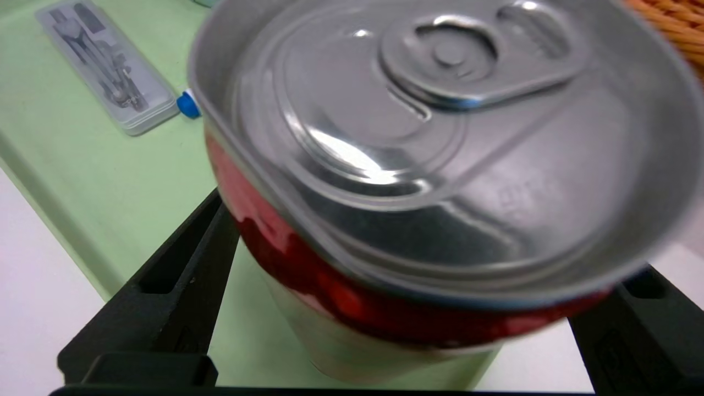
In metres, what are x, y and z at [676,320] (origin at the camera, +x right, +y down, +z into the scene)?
(0.061, 0.023, 0.067)

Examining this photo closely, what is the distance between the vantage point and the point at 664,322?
0.066m

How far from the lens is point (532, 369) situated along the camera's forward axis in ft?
0.533

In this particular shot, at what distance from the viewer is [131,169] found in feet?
0.654

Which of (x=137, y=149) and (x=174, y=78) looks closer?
(x=137, y=149)

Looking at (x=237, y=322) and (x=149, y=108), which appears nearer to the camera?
(x=237, y=322)

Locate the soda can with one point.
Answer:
(440, 165)

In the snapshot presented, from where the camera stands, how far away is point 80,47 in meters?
0.225

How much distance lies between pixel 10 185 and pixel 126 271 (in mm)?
91

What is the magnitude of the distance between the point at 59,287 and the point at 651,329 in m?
0.223

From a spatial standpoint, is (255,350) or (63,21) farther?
(63,21)

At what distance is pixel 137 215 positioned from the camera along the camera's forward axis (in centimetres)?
18.7

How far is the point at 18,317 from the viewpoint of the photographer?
0.163 metres

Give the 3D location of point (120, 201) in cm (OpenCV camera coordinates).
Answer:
(-12.6, 0.0, 19.0)

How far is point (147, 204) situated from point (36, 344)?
0.077 meters

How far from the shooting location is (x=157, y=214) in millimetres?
187

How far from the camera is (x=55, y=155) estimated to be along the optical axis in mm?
201

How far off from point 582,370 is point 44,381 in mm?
238
